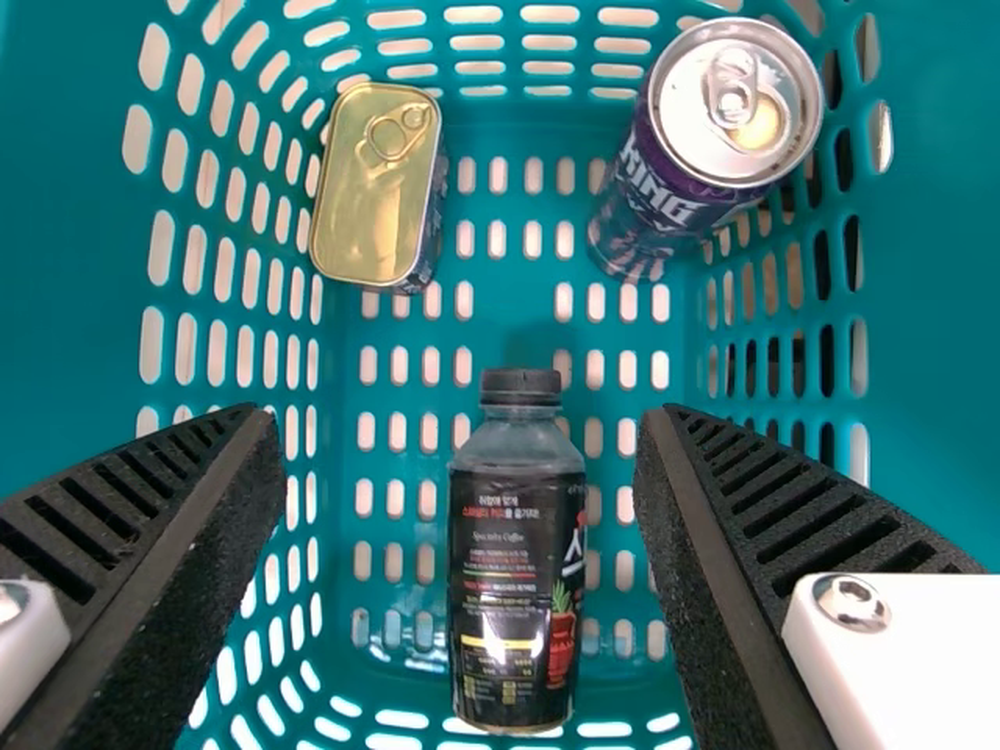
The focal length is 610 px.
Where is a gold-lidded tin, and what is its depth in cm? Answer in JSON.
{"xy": [383, 178], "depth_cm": 29.9}
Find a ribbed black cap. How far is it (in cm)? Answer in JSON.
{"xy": [508, 386], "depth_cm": 28.5}
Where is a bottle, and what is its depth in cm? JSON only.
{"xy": [516, 477], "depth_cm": 26.8}
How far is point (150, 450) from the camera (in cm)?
9.9
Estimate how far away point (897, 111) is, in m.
0.173
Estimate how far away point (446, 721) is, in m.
0.305
